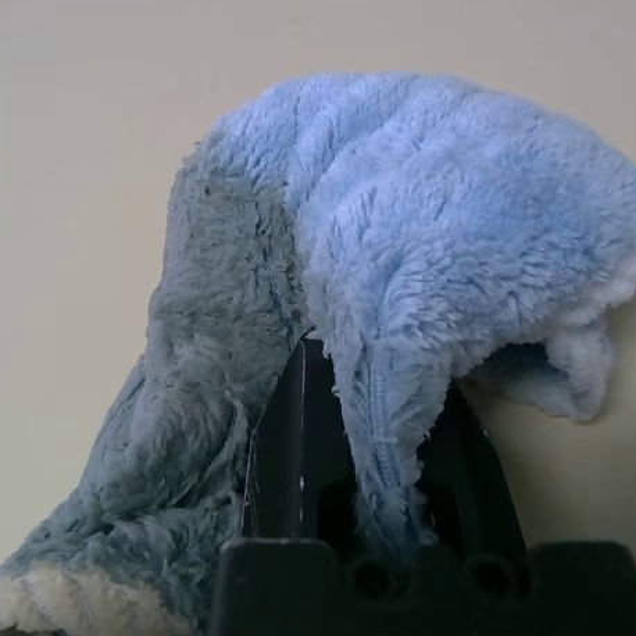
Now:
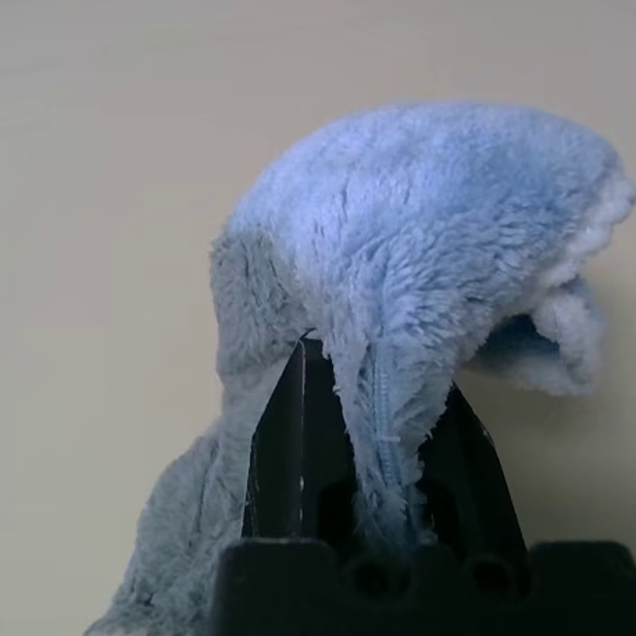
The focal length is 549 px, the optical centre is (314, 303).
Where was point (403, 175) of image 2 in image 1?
moved
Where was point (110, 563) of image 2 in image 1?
hidden
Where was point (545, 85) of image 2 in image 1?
out of view
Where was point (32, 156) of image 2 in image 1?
out of view
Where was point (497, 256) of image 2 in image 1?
moved
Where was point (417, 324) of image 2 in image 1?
moved
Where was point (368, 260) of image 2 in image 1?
moved
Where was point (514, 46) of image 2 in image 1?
out of view
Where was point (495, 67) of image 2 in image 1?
out of view
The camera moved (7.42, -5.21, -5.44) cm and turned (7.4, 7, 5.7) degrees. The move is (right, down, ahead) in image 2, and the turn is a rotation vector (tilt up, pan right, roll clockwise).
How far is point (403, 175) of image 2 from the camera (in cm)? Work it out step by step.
In image 1: it moved, so can't triangulate
Depth by eye ≈ 10.4 cm
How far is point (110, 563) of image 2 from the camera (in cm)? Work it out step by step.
In image 1: hidden, so can't triangulate
Depth by eye ≈ 16.7 cm
